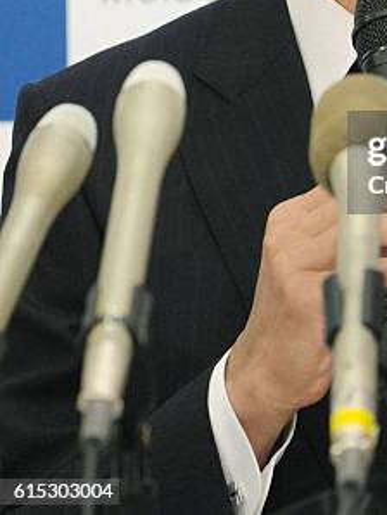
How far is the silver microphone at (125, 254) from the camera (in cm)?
267.5
